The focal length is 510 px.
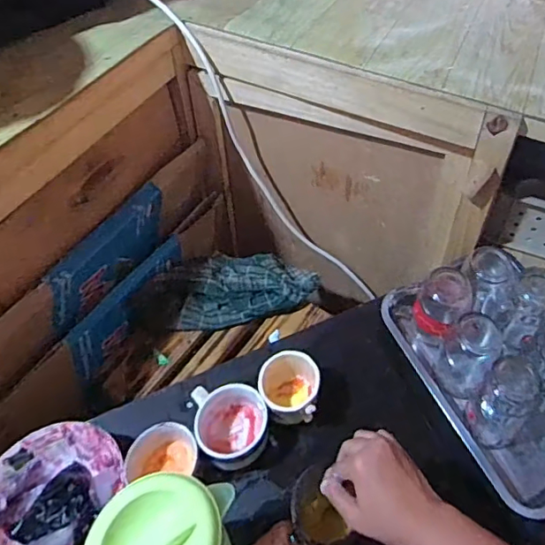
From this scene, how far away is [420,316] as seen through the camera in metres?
0.766

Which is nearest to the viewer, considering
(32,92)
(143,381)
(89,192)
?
(32,92)

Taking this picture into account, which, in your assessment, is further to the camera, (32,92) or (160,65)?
(160,65)

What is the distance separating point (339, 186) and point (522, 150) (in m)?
0.386

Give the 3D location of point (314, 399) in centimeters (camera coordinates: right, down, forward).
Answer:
(6.1, 15.9, 71.3)

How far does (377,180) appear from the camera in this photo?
923 mm

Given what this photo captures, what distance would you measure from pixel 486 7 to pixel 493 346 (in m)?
0.631

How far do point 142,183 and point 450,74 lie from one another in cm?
55.5

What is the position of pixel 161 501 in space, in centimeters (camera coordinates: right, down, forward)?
(-8.9, 19.2, 52.3)

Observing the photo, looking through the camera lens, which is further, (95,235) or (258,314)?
(258,314)

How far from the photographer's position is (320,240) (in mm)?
1110

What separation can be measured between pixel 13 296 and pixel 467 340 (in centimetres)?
61.4

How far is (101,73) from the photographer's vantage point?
0.745 meters

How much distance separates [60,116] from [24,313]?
0.862 ft

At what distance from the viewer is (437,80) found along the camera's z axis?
70.7 centimetres

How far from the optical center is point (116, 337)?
96.0 cm

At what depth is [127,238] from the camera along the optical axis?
2.967 feet

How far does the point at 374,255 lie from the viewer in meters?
1.077

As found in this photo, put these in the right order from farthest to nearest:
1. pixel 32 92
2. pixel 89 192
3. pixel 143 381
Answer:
pixel 143 381 > pixel 89 192 > pixel 32 92

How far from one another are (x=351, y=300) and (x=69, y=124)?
0.737 metres

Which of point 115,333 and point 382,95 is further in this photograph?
point 115,333

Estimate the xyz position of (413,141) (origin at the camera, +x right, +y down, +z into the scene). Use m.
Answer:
(0.236, -0.218, 0.800)

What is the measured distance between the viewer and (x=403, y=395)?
768 millimetres
